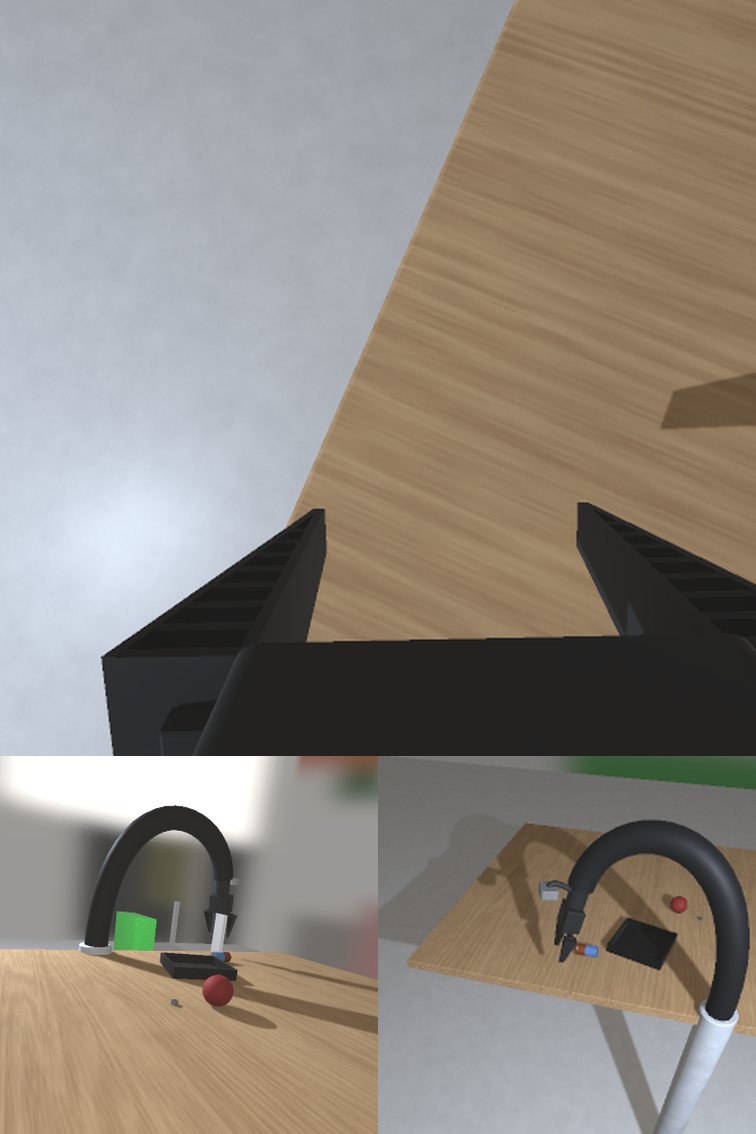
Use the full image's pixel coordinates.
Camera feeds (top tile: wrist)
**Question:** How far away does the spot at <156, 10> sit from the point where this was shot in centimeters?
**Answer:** 116.9 cm.

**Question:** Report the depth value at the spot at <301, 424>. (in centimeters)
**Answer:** 106.1 cm.

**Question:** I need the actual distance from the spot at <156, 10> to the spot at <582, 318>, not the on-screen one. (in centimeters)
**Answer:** 123.9 cm.

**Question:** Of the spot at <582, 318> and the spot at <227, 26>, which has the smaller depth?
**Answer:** The spot at <582, 318>.

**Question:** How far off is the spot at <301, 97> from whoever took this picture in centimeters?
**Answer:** 111.9 cm.

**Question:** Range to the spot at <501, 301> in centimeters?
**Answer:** 25.1 cm.

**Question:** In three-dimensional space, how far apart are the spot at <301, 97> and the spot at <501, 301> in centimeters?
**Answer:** 100.8 cm.

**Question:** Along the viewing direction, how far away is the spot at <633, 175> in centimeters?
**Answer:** 24.9 cm.

